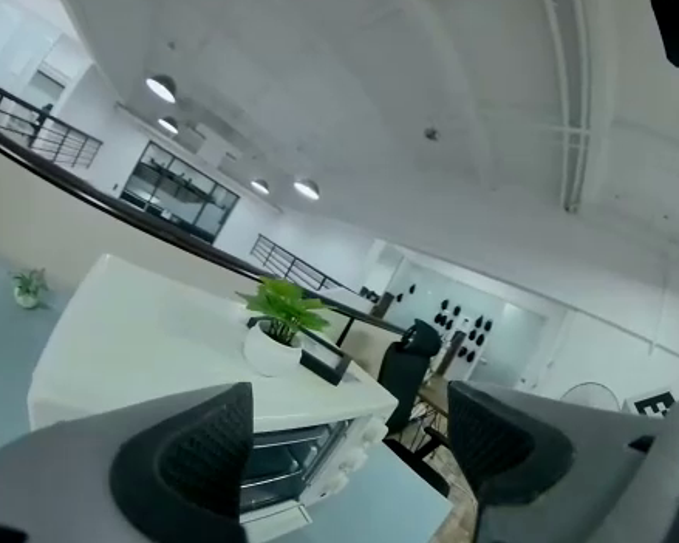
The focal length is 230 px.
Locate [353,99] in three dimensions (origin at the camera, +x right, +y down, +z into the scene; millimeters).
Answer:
(175, -2458, 2902)

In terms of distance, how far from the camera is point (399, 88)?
2.42 metres

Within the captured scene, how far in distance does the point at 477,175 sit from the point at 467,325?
300.2 centimetres

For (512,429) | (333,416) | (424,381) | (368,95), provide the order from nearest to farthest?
(512,429) < (333,416) < (424,381) < (368,95)

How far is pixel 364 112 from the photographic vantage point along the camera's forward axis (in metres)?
3.06

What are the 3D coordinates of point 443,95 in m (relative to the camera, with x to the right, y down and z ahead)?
(1.189, -2.078, 2.207)

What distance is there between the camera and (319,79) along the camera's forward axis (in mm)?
2729

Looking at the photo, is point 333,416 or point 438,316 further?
point 438,316

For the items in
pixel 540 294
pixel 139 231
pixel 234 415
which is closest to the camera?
pixel 234 415

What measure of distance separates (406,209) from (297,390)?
413.7 centimetres

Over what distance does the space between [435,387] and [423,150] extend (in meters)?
3.36

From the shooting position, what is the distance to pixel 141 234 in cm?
54.4

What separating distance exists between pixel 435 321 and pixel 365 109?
4358 millimetres

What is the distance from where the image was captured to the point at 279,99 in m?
3.38

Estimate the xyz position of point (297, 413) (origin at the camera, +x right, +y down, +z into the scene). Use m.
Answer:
(-0.040, 0.131, 0.196)

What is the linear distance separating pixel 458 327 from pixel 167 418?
17.494ft

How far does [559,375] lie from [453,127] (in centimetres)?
339.8

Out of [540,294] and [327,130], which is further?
[327,130]

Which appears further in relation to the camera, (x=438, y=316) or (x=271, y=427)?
(x=438, y=316)

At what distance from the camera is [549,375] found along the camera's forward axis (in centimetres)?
211.3

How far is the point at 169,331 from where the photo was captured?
19.6 centimetres

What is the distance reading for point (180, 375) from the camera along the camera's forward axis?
15.5 cm

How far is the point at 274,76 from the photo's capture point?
2888mm
